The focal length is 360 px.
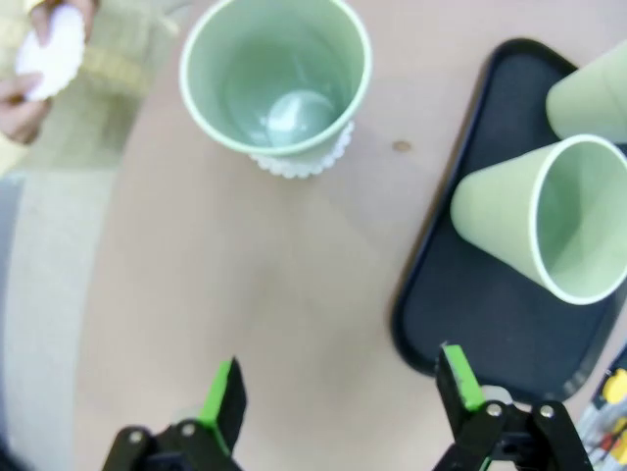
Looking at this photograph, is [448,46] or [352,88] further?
[448,46]

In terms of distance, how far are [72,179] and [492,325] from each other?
1448 mm

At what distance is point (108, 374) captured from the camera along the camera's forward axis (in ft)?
1.12

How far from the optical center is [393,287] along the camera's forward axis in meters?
0.31

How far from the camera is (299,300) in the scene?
0.32m

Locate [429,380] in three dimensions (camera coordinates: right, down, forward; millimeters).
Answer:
(114, 136, 323)

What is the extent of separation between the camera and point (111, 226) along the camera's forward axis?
0.32 m

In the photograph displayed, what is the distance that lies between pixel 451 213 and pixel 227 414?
0.26 metres

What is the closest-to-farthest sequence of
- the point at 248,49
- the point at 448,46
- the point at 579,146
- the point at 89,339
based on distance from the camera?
the point at 579,146, the point at 248,49, the point at 448,46, the point at 89,339

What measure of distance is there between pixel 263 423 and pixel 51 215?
1.37m

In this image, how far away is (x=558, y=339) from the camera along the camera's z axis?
307 mm

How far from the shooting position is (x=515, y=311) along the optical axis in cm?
30.6

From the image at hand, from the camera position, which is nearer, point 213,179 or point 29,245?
point 213,179

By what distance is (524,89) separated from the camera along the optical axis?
0.28m

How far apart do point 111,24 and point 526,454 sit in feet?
1.96

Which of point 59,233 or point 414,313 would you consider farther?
point 59,233

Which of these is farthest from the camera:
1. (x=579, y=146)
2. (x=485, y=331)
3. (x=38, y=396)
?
(x=38, y=396)

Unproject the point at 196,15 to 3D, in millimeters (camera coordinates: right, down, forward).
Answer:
(-115, -222, 289)

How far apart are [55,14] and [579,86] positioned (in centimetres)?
46.2

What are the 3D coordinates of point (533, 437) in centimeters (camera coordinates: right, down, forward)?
(6.9, 6.1, 8.5)

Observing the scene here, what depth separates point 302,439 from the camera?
338mm

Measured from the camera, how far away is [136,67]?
460 millimetres

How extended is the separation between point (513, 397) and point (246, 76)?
38.5 centimetres
